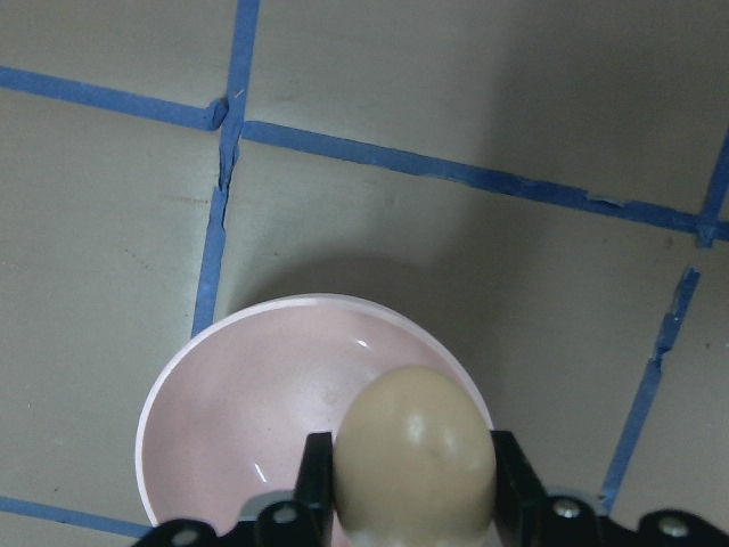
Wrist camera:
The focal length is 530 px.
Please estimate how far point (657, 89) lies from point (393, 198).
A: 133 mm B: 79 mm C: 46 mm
A
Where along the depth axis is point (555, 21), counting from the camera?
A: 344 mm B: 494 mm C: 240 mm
C
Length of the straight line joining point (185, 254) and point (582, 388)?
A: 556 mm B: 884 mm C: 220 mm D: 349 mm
C
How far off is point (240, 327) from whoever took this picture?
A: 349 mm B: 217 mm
B
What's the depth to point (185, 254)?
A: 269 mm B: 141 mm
A
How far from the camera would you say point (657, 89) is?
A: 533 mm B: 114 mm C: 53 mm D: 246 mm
D
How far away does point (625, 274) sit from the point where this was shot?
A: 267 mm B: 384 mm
A
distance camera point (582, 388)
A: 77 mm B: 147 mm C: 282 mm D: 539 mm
C
